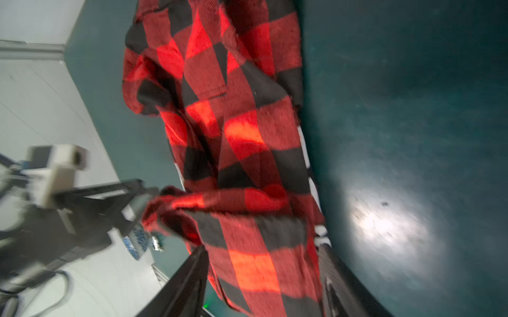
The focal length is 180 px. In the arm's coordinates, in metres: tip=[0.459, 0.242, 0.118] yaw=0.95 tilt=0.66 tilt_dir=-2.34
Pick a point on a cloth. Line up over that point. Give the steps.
Cloth: pixel (212, 63)
Going straight down, the gripper lands at: (310, 188)
Gap right in the picture ≈ -0.117 m
Gap up in the picture ≈ 0.096 m
Picture right, in the arm's axes = (cos(yaw), sin(yaw)) = (cos(0.95), sin(0.95)) = (0.582, 0.813)
Picture up, in the arm's axes = (-sin(yaw), cos(yaw)) = (-0.813, 0.582)
Move = gap right × picture right + gap up × picture up = -0.117 × (0.582, 0.813) + 0.096 × (-0.813, 0.582) = (-0.146, -0.039) m
New position = tip + move = (0.459, 0.242) + (-0.146, -0.039) = (0.313, 0.203) m
Distance to move = √((-0.146)² + (-0.039)²) = 0.151 m
Already lined up (within 0.02 m)? 0.151 ≥ 0.02, so no
